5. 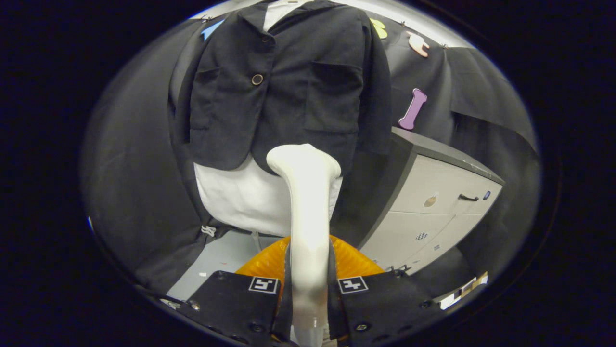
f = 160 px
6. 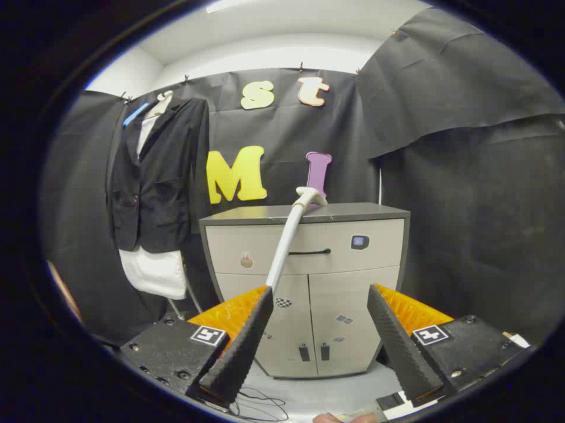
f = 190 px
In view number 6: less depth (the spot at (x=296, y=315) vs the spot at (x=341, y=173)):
The spot at (x=296, y=315)
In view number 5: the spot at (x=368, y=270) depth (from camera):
77mm
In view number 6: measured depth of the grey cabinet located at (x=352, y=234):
424mm
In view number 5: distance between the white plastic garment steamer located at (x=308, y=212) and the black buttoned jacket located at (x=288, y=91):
221mm
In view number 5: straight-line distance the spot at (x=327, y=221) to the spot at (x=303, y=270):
52mm
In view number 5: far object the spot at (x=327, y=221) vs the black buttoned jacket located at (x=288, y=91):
The black buttoned jacket located at (x=288, y=91)
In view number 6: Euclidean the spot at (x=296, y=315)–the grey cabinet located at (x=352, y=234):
316mm
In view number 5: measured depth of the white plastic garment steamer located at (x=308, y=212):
125mm
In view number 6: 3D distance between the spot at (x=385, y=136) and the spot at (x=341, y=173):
368mm
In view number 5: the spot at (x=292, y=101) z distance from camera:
231mm
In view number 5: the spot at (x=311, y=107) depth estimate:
236mm
